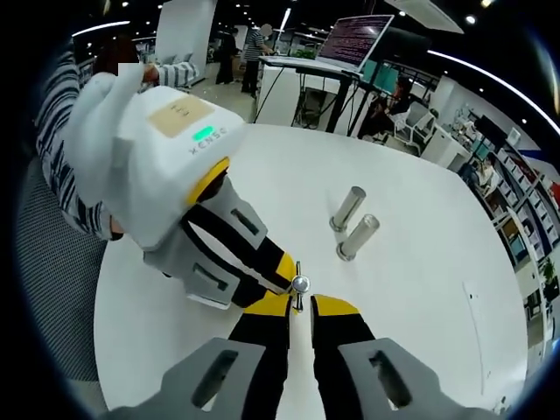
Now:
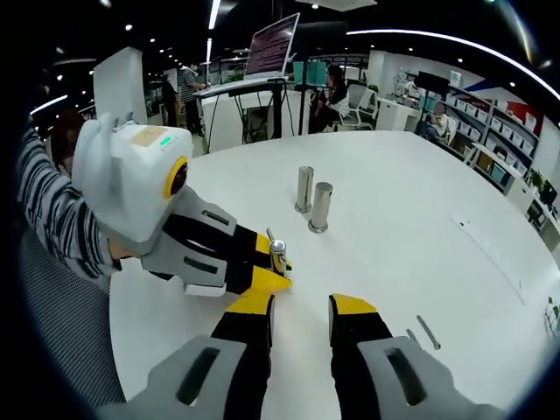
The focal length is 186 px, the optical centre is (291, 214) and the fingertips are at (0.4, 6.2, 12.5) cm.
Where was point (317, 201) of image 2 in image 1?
[358, 231]
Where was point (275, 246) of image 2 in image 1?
[298, 283]
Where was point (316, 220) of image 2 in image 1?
[347, 247]
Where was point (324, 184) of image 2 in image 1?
[372, 218]
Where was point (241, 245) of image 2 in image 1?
[262, 261]
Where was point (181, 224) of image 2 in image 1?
[203, 220]
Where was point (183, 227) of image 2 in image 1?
[204, 224]
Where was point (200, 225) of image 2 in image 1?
[225, 227]
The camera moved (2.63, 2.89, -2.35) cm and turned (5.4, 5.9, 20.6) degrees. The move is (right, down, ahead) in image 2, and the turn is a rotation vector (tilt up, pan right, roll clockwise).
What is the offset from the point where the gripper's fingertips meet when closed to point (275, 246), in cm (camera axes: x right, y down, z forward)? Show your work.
Match in image 1: (298, 283)
Lens distortion: small
Without the rotation = (298, 283) rotated by (-5.4, -5.9, -20.6) degrees = (307, 299)
Disparity in y = 299 - 246 = 53 px
Pixels from centre = 299 - 214 = 85 px
Depth = (focal length · move down - pixels from centre · move ahead) / disparity = (186 · 2.89 - 85 · (-2.35)) / 53 = (537.54 - (-199.75)) / 53 = 737.29 / 53 = 13.9 cm
Right of the camera = (x - centre x) · depth / focal length = (275 - 291) · 13.9 / 186 = -1.2 cm
Down from the camera = (y - centre y) · depth / focal length = (246 - 214) · 13.9 / 186 = 2.4 cm
Offset = (right, down, depth) - fingertips = (-1.2, 2.4, 13.9) - (0.4, 6.2, 12.5) = (-1.6, -3.8, 1.4) cm
Between the fingers? no
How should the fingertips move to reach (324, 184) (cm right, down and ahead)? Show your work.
Match in image 1: (372, 218)
Lens distortion: too large to triangulate
Estimated depth ≈ 20.8 cm
Right of the camera = (x - centre x) · depth / focal length = (324 - 291) · 20.8 / 186 = 3.7 cm
Down from the camera = (y - centre y) · depth / focal length = (184 - 214) · 20.8 / 186 = -3.4 cm
Offset = (right, down, depth) - fingertips = (3.7, -3.4, 20.8) - (0.4, 6.2, 12.5) = (3.3, -9.6, 8.3) cm
Between the fingers? no
